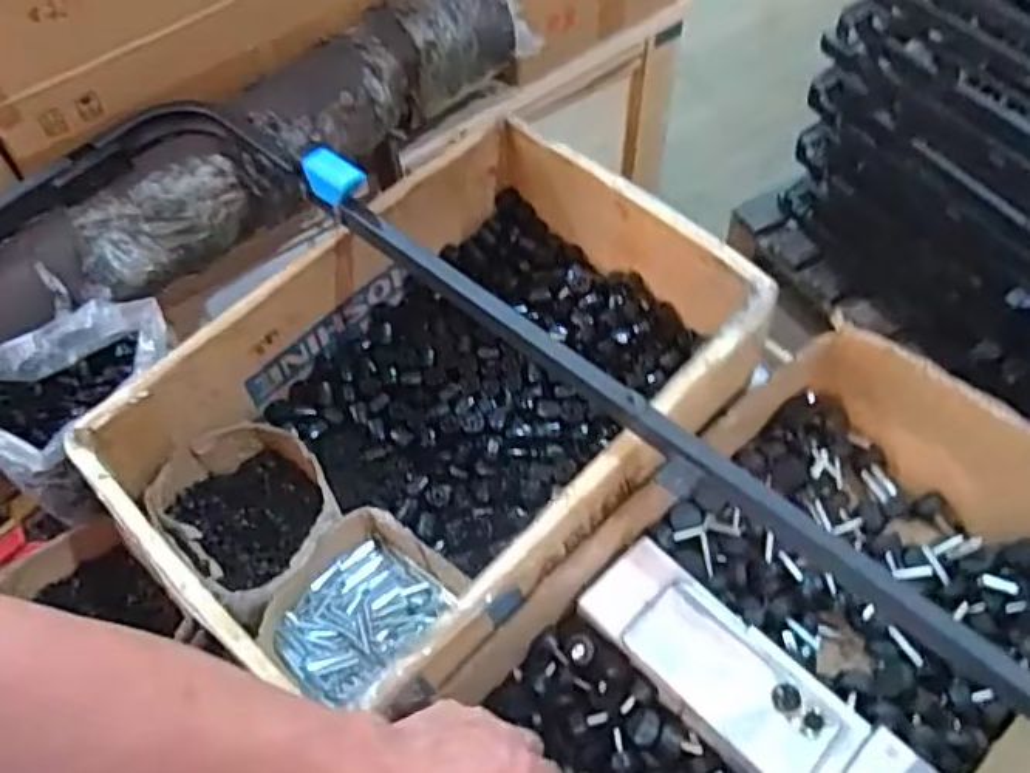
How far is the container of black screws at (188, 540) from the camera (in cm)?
78.6
